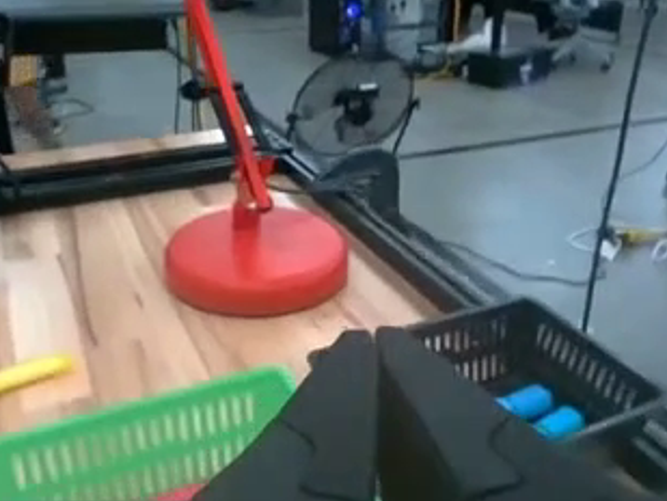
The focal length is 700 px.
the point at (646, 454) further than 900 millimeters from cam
nope
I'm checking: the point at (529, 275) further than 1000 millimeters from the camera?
yep
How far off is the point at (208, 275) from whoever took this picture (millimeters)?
approximately 520 millimeters
